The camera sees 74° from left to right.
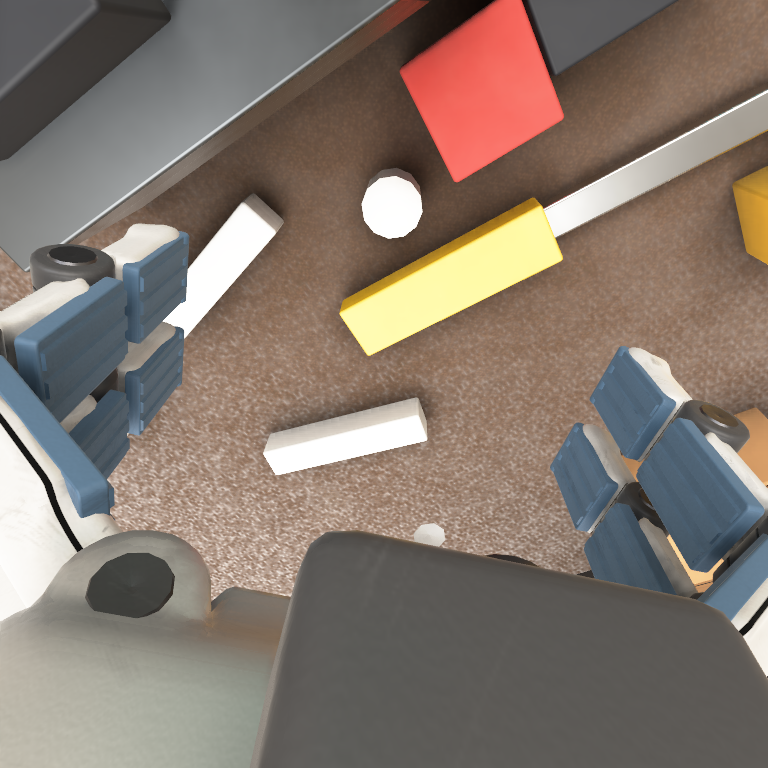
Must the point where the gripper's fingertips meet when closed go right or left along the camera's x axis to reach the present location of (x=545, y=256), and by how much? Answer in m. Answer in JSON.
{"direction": "right", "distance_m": 0.095}

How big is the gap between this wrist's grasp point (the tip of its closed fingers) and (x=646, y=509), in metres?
0.077

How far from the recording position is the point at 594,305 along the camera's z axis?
353 mm

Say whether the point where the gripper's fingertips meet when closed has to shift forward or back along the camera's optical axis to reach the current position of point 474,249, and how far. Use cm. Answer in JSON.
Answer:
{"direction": "forward", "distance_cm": 15.7}

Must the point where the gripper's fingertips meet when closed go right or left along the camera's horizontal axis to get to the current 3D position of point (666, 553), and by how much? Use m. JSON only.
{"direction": "right", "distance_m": 0.063}

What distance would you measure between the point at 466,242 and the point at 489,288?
0.107 ft

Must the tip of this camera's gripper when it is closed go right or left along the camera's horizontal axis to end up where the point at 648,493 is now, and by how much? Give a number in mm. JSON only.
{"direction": "right", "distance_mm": 59}

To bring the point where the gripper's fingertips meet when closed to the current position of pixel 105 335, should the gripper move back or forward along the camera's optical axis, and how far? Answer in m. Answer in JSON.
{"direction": "back", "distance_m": 0.051}

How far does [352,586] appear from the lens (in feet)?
0.098

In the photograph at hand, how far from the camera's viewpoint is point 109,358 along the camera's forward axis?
10.3cm

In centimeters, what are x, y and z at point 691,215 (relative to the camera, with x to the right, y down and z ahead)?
(19.3, -10.6, 31.8)

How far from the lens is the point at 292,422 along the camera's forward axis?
1.376 ft

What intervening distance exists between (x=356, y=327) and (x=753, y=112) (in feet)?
0.830

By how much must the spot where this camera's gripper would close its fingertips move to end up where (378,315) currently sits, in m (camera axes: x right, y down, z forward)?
(-0.006, -0.039, 0.183)

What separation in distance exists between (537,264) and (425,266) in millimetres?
68

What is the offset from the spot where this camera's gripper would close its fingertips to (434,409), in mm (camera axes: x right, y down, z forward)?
(38, 26, 257)

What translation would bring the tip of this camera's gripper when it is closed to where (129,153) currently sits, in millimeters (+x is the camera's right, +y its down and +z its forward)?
(-102, -84, 49)

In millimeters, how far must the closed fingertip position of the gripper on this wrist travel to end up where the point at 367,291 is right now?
195

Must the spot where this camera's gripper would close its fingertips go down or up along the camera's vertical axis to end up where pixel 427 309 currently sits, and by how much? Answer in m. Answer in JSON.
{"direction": "up", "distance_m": 0.042}

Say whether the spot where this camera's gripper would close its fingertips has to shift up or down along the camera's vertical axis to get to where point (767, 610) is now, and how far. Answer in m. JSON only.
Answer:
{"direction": "down", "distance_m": 0.038}
